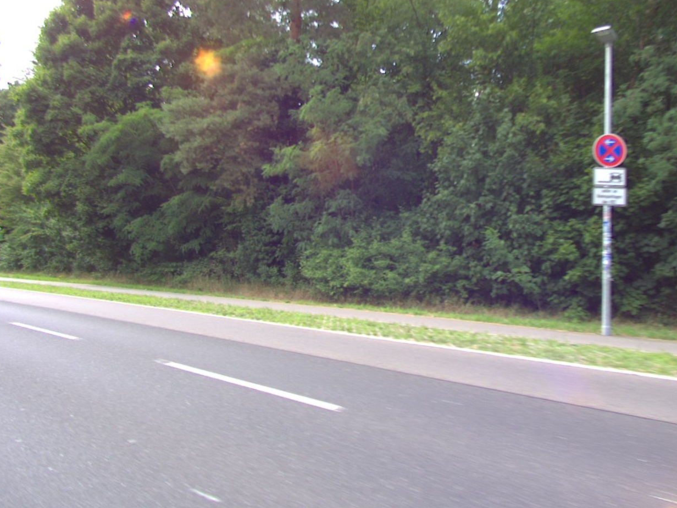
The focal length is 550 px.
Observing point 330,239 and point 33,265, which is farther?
point 33,265

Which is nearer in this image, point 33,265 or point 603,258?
point 603,258

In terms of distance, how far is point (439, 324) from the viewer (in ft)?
35.7

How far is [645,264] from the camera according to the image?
12.5m

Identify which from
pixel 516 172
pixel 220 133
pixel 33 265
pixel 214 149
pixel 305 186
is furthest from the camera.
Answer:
pixel 33 265

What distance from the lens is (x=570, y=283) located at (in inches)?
504

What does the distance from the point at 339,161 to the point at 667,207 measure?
362 inches

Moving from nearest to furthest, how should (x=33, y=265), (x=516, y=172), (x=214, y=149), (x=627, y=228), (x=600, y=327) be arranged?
1. (x=600, y=327)
2. (x=627, y=228)
3. (x=516, y=172)
4. (x=214, y=149)
5. (x=33, y=265)

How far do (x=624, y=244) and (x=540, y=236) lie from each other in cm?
189

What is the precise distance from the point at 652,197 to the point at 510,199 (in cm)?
334

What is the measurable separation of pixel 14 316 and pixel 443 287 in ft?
33.8

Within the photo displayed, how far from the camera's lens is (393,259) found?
53.5 ft

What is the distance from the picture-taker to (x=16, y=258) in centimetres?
3816

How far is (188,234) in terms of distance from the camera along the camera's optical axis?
26023mm

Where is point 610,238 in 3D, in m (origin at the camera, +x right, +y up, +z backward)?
(5.93, 0.31, -11.58)

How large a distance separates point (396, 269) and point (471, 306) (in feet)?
12.9

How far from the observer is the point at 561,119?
13.9 metres

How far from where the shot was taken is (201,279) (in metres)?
23.6

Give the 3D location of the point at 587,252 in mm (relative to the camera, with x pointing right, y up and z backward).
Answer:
(6041, 33, -12922)

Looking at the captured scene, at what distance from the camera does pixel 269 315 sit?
11.9 meters

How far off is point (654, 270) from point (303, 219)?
38.7ft

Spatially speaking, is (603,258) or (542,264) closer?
(603,258)

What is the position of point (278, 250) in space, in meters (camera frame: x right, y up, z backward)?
(-2.19, 0.14, -20.44)
